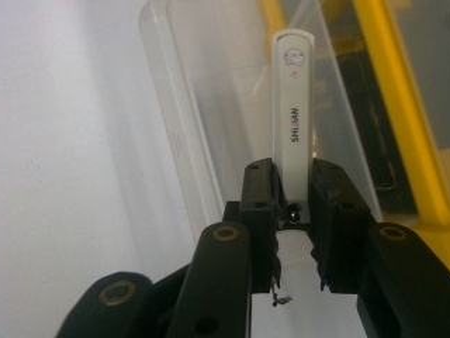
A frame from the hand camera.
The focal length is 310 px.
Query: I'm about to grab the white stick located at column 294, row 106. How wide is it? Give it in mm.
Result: 10 mm
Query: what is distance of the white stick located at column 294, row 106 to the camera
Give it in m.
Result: 0.086 m
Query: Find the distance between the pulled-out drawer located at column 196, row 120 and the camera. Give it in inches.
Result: 4.7 in
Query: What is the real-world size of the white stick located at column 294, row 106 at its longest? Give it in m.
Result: 0.051 m
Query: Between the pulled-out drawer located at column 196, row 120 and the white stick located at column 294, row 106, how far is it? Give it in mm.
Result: 48 mm
